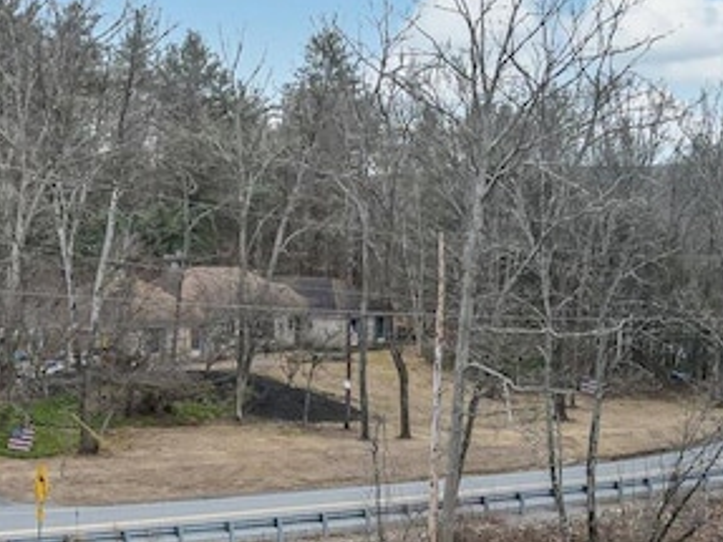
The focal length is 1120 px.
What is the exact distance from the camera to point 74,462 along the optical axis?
32952 mm

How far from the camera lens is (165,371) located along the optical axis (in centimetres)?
4171

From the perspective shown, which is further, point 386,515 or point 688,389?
point 688,389

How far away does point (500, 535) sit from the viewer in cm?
2766

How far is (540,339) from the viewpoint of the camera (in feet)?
131

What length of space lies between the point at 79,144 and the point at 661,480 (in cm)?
2216

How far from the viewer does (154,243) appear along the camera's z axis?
5684cm

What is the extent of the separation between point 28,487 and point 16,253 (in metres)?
10.8

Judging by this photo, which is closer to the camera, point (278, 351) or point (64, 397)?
point (64, 397)

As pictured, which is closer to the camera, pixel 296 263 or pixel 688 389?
pixel 688 389

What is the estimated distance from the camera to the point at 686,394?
56.5 m

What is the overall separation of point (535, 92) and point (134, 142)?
68.3 feet

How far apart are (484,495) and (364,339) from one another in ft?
34.6

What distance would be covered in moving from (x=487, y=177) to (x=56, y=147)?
802 inches

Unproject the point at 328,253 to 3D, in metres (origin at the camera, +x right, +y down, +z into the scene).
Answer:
(-2.15, -1.10, 71.33)

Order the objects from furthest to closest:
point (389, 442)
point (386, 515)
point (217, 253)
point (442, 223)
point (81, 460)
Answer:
point (217, 253)
point (442, 223)
point (389, 442)
point (81, 460)
point (386, 515)

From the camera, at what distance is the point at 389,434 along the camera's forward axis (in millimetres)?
41498

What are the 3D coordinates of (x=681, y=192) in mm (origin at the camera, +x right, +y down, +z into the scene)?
(15119, -3652, 55658)

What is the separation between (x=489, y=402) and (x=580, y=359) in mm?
6295

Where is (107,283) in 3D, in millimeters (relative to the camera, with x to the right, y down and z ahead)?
(-9510, 458, 41017)

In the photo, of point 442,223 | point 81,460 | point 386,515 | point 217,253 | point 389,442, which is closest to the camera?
point 386,515

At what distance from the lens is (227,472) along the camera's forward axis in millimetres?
32290

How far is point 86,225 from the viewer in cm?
4880
